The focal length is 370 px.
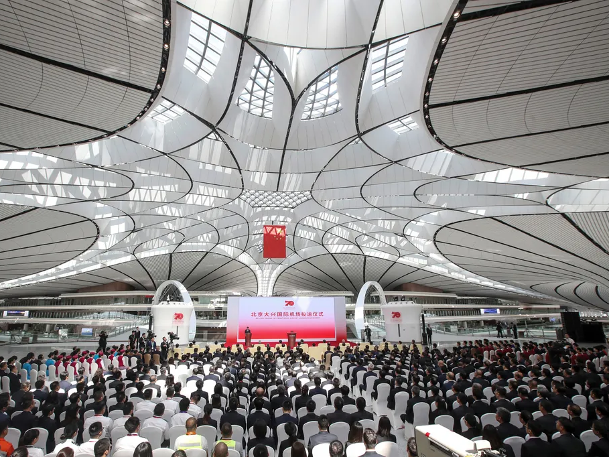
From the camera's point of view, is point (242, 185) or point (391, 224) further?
point (391, 224)

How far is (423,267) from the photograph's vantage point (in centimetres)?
4841

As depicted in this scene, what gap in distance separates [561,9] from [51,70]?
8974 mm

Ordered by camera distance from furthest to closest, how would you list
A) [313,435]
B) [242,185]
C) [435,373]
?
[242,185] → [435,373] → [313,435]

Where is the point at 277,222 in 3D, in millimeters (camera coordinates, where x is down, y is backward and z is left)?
(-648, -37419, 2840)

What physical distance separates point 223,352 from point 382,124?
14.1m

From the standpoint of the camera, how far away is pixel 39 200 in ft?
59.4

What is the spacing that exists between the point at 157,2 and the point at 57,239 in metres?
25.1

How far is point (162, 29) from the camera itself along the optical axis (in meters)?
6.38

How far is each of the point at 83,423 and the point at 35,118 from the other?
23.5 feet

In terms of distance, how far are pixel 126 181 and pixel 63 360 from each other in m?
8.62

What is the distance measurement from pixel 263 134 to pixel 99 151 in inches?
261

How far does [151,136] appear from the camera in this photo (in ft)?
47.0

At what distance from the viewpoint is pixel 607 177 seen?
13.5 m

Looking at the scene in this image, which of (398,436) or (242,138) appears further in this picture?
(242,138)

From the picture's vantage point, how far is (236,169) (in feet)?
67.1

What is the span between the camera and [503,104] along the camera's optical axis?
8531 mm

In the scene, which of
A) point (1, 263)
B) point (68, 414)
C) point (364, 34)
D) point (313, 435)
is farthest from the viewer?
point (1, 263)

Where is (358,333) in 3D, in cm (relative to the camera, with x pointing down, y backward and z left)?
(1104, -3893, -567)

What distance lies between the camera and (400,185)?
68.7ft

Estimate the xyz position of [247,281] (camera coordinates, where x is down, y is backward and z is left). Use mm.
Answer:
(9427, -64658, 10135)

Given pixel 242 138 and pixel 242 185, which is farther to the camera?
pixel 242 185

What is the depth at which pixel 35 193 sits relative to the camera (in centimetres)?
1695
